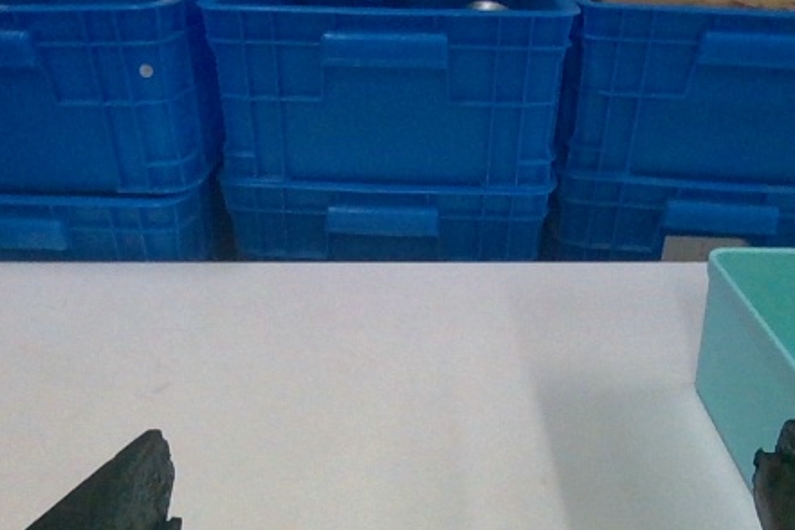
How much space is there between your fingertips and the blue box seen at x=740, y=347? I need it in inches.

14.4

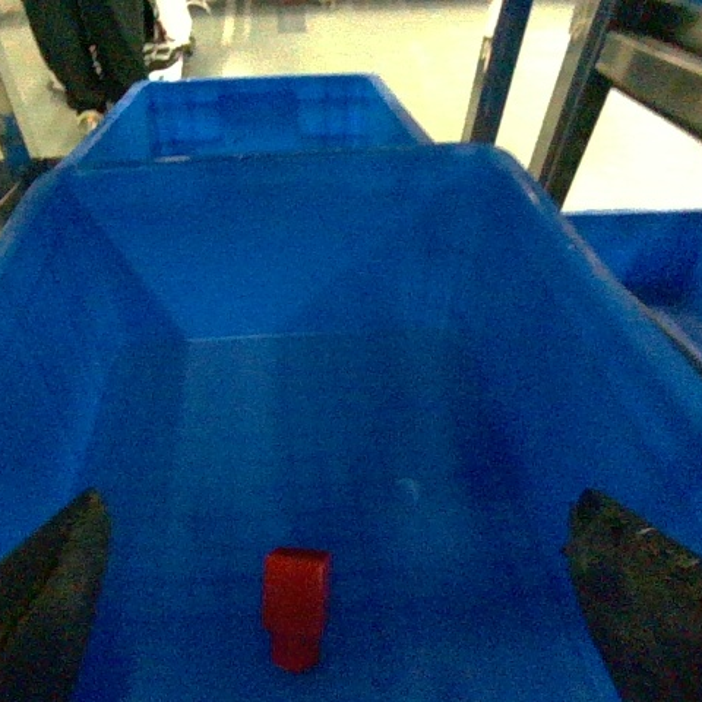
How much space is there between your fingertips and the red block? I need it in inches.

7.9

